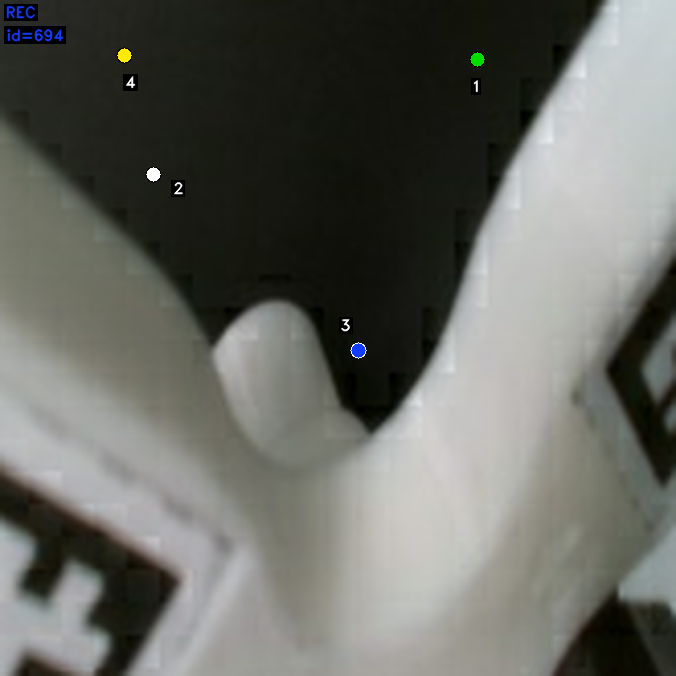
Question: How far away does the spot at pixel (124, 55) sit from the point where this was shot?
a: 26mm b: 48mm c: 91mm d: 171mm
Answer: c

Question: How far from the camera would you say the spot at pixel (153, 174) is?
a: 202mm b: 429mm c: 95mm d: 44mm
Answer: c

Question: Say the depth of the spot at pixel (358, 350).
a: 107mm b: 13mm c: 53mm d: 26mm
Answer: a

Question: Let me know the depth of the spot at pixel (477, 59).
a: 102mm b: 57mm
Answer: a

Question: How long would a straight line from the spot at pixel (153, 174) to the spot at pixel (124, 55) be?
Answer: 10mm

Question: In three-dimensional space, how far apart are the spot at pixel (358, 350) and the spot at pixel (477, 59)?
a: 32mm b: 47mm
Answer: a

